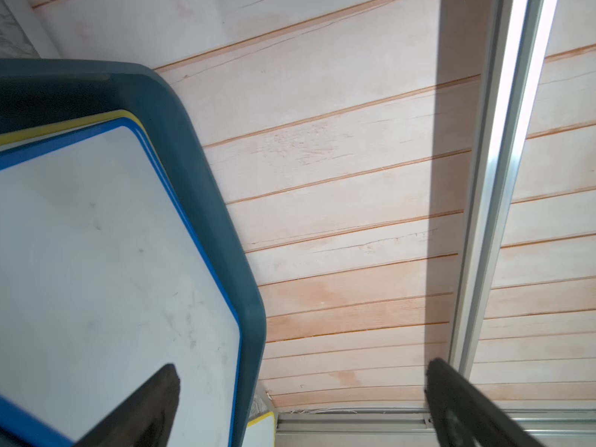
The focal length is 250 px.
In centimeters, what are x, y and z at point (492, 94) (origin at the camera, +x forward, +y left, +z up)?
(21.0, -16.3, 10.1)

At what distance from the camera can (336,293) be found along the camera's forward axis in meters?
0.386

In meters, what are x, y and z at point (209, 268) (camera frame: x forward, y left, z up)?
(0.332, 0.116, -0.056)

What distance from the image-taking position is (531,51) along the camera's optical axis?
0.182m

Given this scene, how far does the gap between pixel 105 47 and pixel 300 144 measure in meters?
0.189

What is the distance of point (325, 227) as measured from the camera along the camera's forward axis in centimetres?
32.2

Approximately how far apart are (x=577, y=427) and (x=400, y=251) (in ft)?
1.715

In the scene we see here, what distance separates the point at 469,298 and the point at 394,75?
26.6 centimetres

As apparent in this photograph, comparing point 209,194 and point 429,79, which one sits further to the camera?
point 209,194

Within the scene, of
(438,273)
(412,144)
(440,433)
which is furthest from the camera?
(438,273)

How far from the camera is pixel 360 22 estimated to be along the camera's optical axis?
20.6 centimetres

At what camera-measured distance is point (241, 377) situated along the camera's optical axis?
33.7 cm

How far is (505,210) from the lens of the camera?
0.248 m

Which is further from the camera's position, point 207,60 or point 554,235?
point 554,235

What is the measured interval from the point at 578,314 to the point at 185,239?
554 millimetres

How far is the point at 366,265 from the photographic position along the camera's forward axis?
0.353 m

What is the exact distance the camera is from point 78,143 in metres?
0.190
